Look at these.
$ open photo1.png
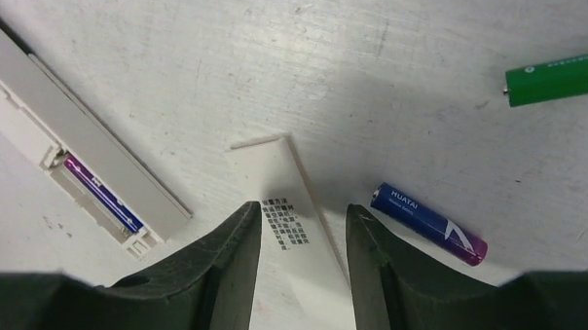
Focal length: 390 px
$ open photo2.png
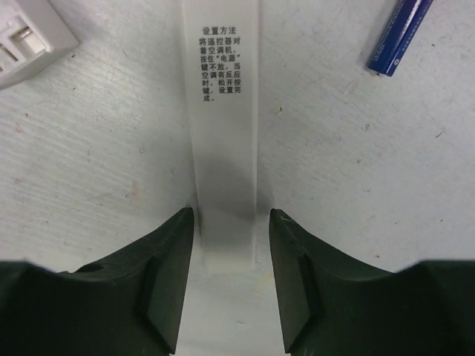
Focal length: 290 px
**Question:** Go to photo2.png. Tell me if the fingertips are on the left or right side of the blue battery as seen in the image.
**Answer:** Left

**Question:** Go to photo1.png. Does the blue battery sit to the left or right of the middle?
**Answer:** Right

